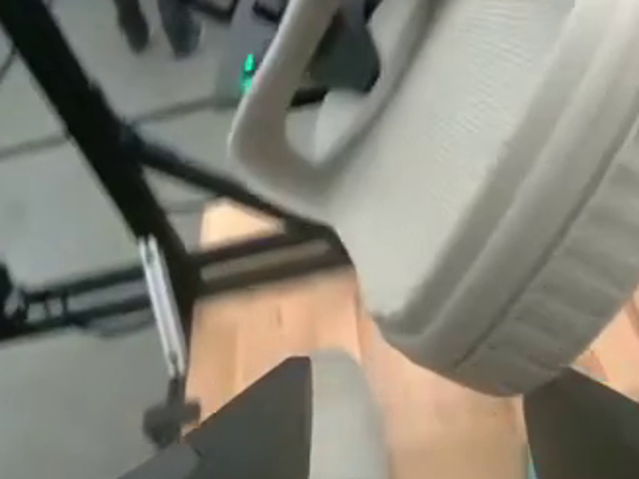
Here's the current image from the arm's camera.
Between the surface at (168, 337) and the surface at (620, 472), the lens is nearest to the surface at (620, 472).
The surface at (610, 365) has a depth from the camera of 0.583m.
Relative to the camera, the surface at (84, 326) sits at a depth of 0.835m.
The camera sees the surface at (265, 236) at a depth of 0.823m.
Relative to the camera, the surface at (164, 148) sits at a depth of 0.670m.
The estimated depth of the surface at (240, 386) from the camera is 0.684m.
